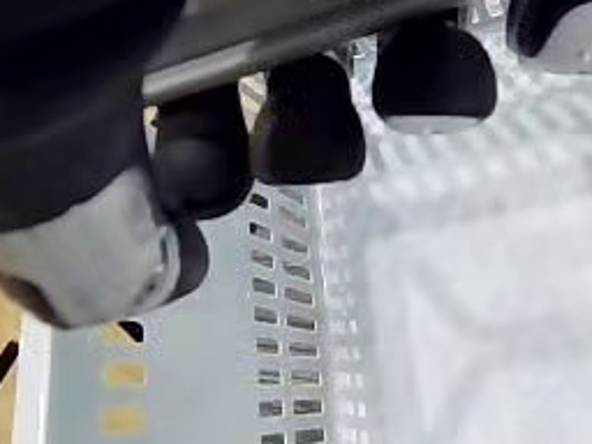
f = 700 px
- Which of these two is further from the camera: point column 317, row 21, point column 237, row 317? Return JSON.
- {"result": "point column 237, row 317"}
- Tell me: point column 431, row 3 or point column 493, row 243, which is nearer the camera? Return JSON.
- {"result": "point column 431, row 3"}
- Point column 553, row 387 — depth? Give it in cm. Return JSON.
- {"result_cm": 32.9}
